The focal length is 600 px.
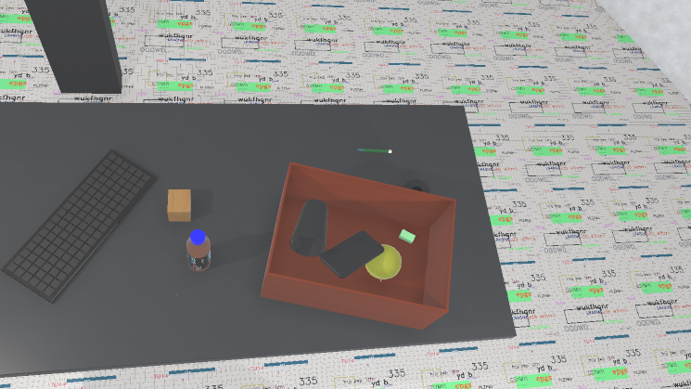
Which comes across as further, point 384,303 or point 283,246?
point 283,246

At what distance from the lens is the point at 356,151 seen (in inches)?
60.63

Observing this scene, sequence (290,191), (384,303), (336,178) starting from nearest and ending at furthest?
(384,303), (336,178), (290,191)

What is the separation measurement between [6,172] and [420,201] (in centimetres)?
94.4

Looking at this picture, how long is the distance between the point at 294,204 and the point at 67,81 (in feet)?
4.742

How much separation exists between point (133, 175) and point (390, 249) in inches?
24.41

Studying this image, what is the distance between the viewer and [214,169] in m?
1.439

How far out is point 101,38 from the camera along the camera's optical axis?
7.120ft

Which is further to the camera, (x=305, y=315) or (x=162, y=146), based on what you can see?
(x=162, y=146)

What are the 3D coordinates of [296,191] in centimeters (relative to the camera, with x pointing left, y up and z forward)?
(11.7, 0.6, 141.1)

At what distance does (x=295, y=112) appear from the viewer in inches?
61.13

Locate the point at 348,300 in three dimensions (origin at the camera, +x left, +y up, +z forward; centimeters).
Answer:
(-0.6, -22.3, 125.4)

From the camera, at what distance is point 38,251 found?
49.48 inches

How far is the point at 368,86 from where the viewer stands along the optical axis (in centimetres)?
276.7

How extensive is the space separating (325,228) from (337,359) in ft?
3.576

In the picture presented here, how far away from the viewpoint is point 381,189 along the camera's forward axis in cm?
134.1

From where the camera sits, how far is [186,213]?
1331mm

